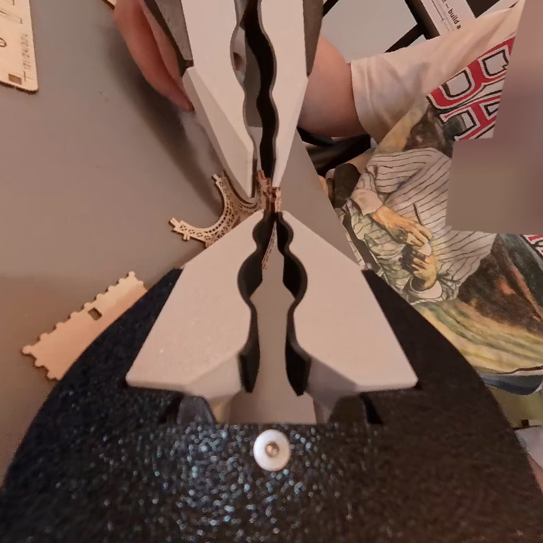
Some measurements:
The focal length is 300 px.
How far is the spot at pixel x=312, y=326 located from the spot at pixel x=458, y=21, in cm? Roughly 79.8 cm.
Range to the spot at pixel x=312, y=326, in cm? Its depth is about 7.9 cm.
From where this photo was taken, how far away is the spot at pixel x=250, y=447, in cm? Approximately 5.3 cm.
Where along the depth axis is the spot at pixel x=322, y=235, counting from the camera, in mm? Roughly 282 mm.
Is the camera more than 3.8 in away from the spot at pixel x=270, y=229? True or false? True.
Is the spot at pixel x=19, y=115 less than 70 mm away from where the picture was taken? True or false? False.
